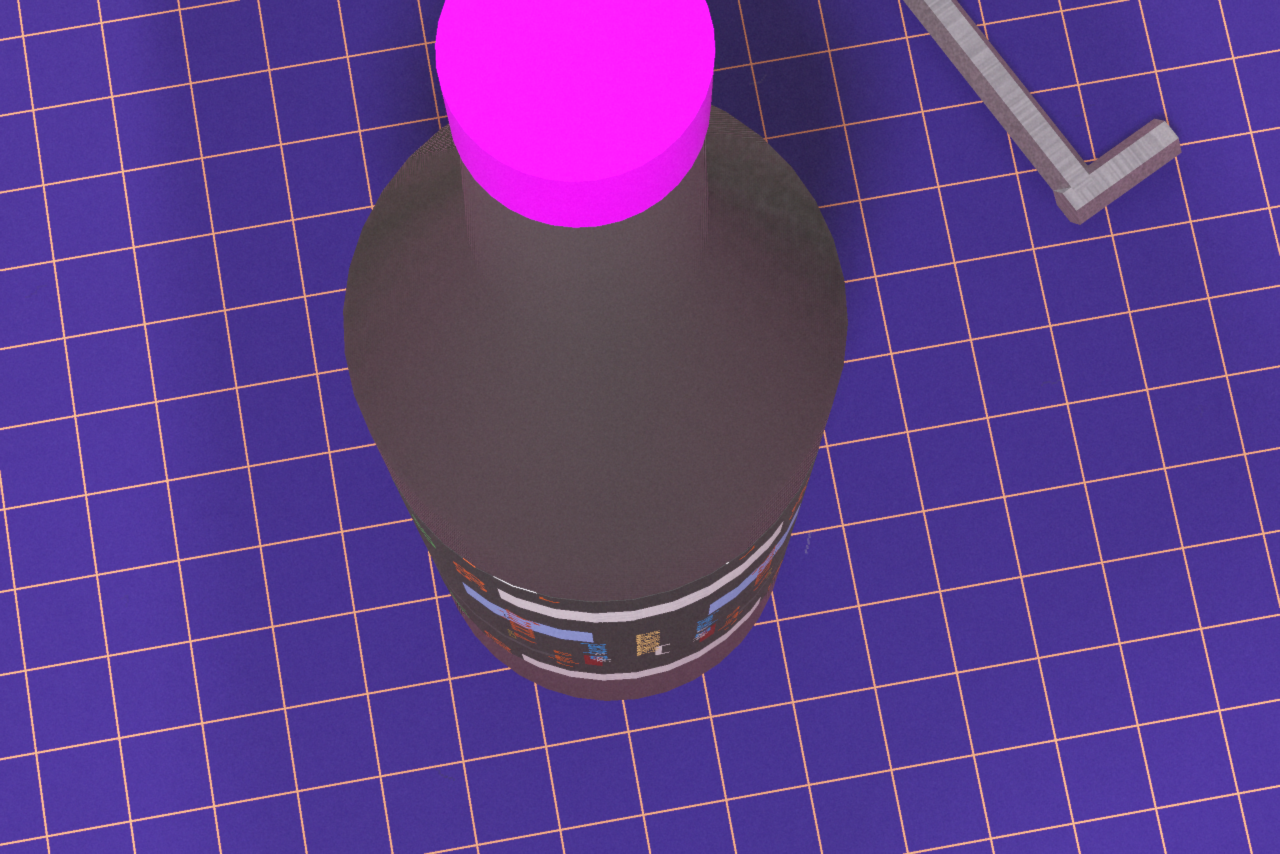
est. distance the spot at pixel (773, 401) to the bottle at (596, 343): 4.1 centimetres.
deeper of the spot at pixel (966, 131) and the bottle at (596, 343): The spot at pixel (966, 131).
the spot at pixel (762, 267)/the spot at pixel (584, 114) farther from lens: The spot at pixel (762, 267).
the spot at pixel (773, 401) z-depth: 37.2 centimetres.
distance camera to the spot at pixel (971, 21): 59.2 centimetres.
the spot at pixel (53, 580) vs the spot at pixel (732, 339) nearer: The spot at pixel (732, 339).
